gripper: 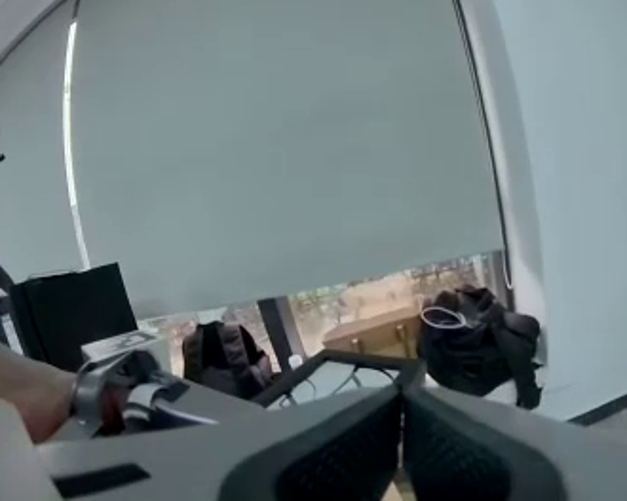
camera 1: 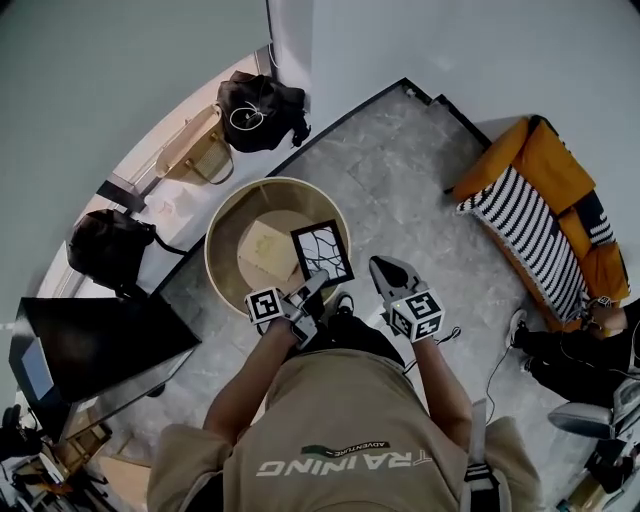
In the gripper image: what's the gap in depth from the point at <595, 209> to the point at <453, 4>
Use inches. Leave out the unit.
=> 6.3
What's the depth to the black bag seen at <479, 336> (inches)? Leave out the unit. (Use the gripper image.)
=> 26.6
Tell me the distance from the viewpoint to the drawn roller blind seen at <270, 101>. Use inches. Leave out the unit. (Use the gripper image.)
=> 35.5
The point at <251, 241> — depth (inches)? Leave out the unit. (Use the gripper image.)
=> 39.5
